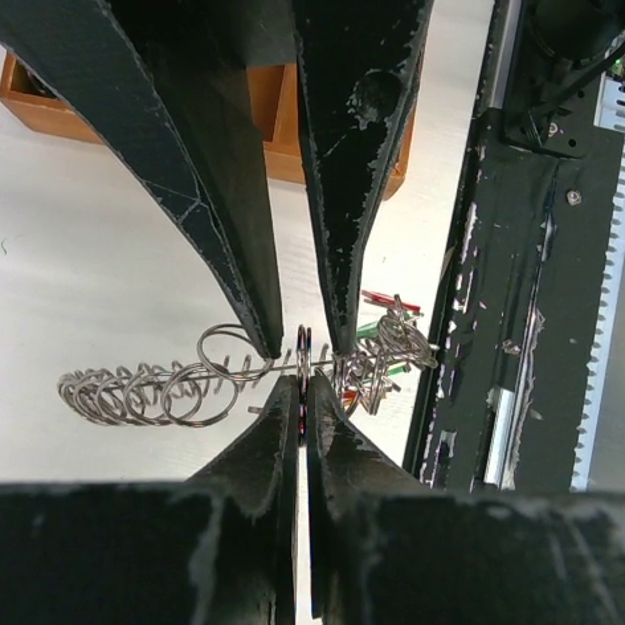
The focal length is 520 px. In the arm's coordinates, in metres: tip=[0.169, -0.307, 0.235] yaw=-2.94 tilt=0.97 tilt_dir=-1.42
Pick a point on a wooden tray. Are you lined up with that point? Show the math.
Wooden tray: at (45, 115)
Going straight down, the gripper lands at: (284, 372)
Error right in the picture ≈ -0.153 m
Error up in the picture ≈ 0.164 m
Picture right, in the arm's axes = (cos(yaw), sin(yaw)) = (cos(-2.94), sin(-2.94)) = (-0.980, -0.200)
Picture up, in the arm's axes = (-sin(yaw), cos(yaw)) = (0.200, -0.980)
Move = error right × picture right + error up × picture up = -0.153 × (-0.980, -0.200) + 0.164 × (0.200, -0.980) = (0.183, -0.130) m
Target = tip + move = (0.169, -0.307) + (0.183, -0.130) = (0.352, -0.437) m
Length of the move = √(0.183² + (-0.130)²) = 0.224 m
Lined up (within 0.02 m)? 0.224 ≥ 0.02, so no
